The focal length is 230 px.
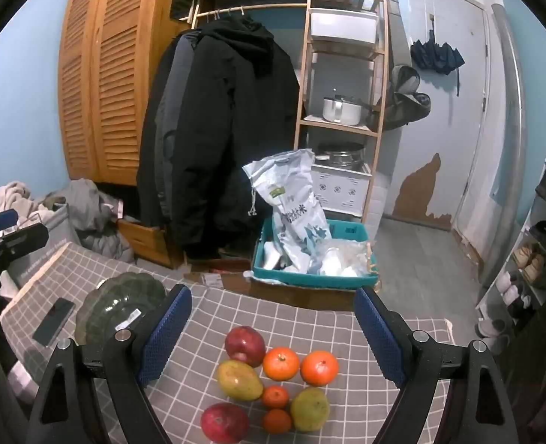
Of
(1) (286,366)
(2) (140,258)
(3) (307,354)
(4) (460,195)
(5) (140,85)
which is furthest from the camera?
(4) (460,195)

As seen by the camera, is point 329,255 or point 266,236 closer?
point 329,255

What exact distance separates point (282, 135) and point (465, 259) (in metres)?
1.517

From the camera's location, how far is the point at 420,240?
140.6 cm

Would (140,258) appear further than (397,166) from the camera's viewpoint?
No

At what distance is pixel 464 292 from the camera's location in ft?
3.139

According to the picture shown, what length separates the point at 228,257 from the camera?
1.004 m

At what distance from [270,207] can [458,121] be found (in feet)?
5.009

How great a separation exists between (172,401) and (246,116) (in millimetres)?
706

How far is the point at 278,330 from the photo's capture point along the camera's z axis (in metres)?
0.426

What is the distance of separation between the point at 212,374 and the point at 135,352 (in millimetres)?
355

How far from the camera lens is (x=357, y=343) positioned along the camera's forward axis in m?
0.397

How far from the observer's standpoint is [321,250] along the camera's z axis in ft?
2.117

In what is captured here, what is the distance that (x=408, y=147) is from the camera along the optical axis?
4.414 feet

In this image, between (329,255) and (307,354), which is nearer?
(307,354)

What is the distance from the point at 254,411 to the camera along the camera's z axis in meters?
0.284

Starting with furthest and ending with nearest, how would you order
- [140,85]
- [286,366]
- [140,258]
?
[140,258] → [140,85] → [286,366]

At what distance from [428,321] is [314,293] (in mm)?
322

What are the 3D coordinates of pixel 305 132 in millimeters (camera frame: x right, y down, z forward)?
(142, -394, 964)

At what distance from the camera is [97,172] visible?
2.834ft

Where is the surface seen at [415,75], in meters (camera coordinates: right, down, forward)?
(0.531, -0.552, 0.615)

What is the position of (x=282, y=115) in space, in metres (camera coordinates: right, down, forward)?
(0.035, -0.384, 0.771)

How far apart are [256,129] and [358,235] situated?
0.498m
